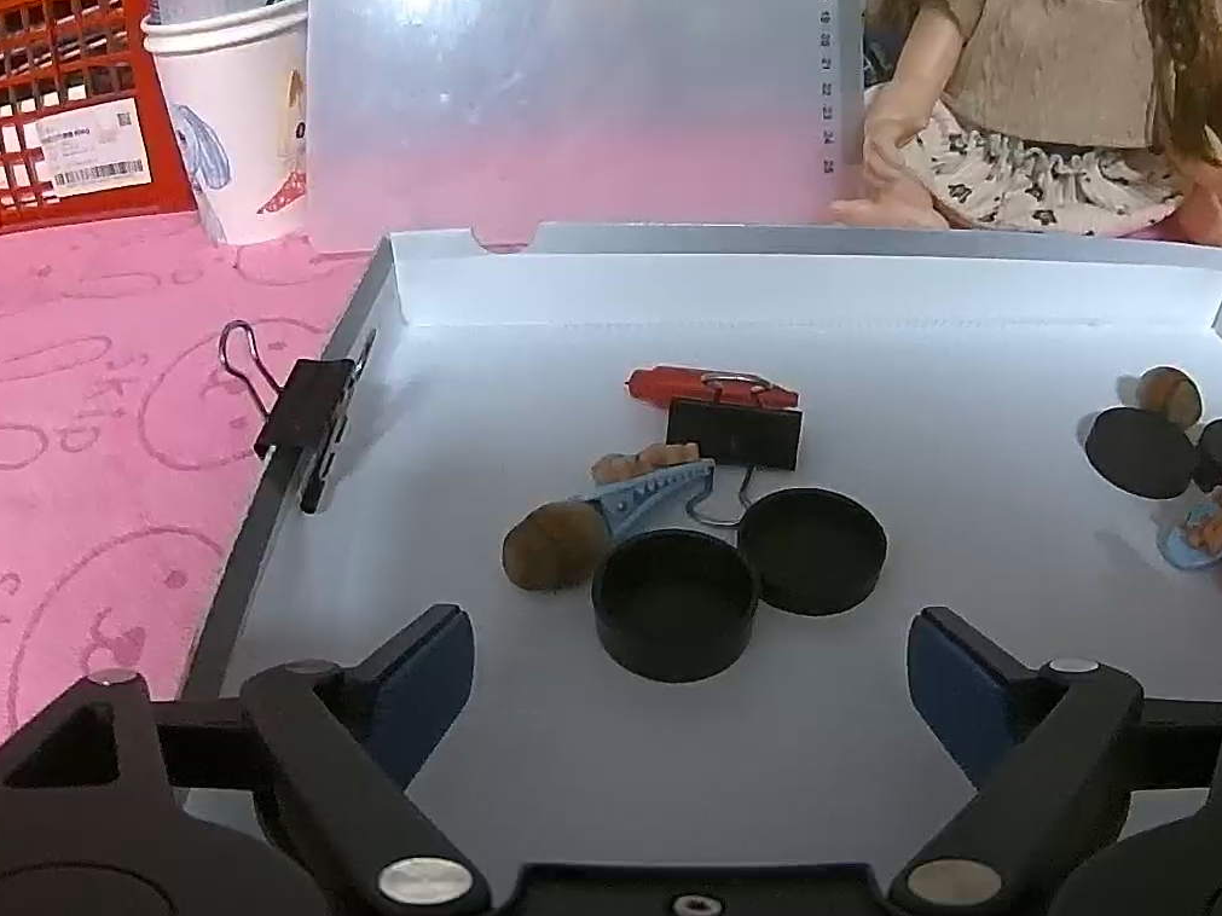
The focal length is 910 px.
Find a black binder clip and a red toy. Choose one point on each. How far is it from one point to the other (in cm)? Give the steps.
Black binder clip: at (739, 434), depth ~ 22.0 cm
Red toy: at (702, 386), depth ~ 23.3 cm
Offset across the image ~ 1.5 cm
Depth offset = 23.3 - 22.0 = 1.3 cm
Straight-line distance = sqrt(offset across the image**2 + depth offset**2) = sqrt(1.5**2 + 1.3**2) = 2.0 cm
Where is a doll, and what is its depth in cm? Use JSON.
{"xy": [1053, 41], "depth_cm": 33.0}
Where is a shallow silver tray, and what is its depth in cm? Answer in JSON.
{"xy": [944, 319], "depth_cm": 28.1}
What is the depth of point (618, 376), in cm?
25.2
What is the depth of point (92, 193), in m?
0.359
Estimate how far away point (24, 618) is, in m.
0.170
